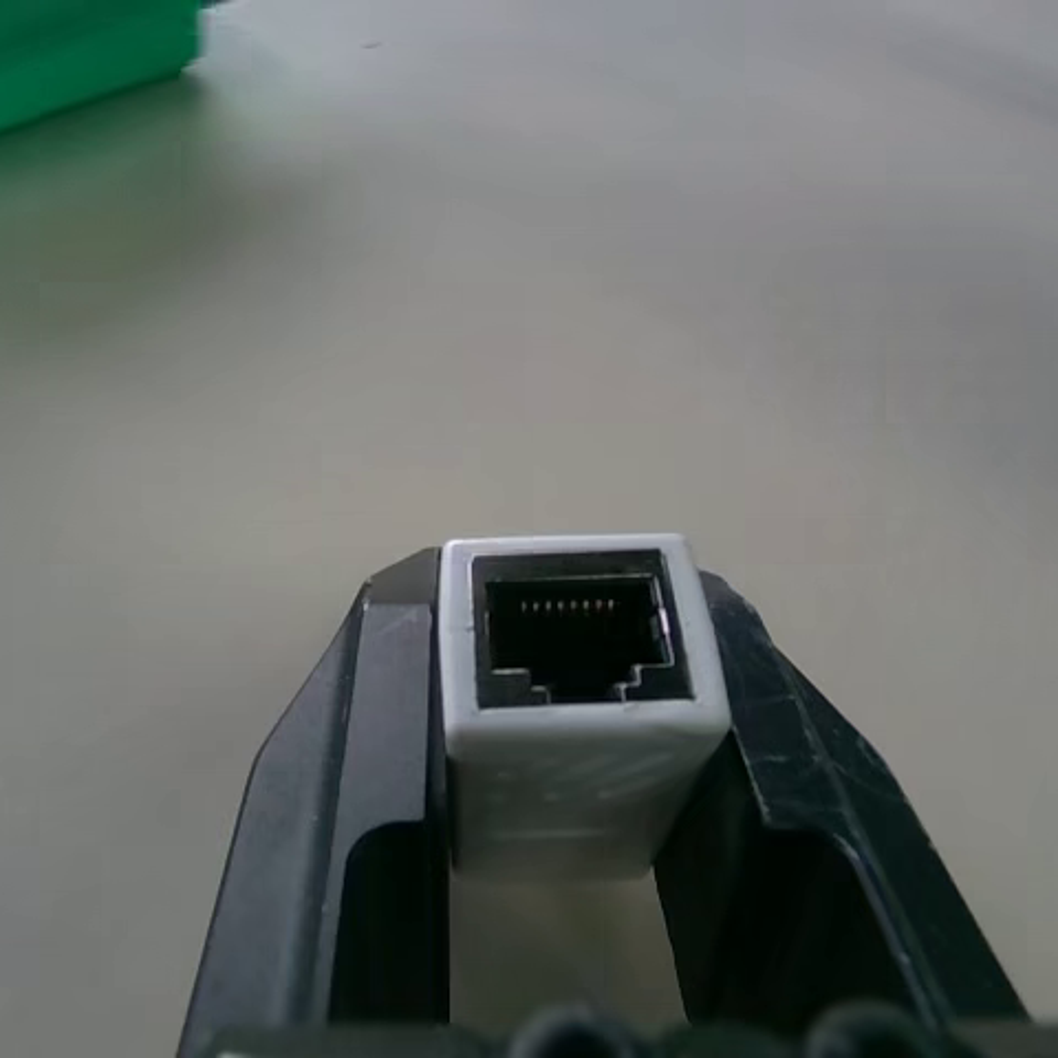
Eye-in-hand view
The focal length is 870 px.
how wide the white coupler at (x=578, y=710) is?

~2.2 cm

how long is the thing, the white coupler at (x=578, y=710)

~3.1 cm

